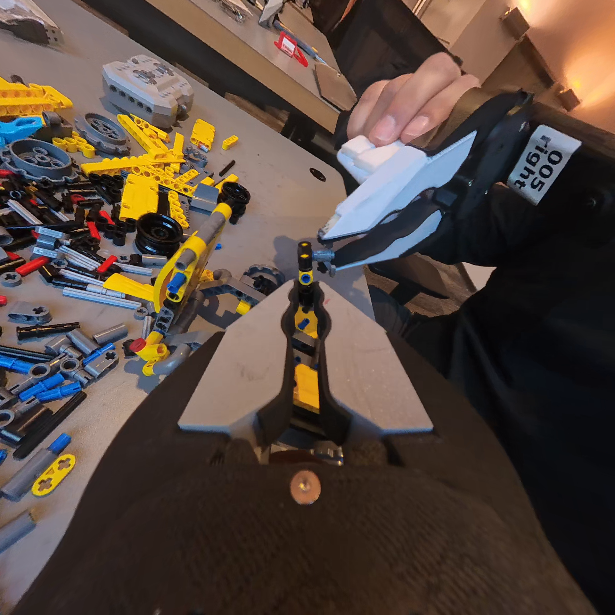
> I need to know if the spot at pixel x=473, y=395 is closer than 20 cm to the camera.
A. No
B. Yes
A.
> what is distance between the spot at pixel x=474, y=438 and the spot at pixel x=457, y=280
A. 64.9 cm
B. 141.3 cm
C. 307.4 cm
C.
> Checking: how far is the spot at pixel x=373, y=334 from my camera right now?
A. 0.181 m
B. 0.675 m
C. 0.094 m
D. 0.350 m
C.
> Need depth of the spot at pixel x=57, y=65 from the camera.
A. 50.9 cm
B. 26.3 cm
B.
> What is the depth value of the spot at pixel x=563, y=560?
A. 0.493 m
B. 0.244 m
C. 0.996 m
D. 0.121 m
B.
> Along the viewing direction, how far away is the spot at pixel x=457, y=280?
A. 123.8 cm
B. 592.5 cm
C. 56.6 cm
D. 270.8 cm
D.
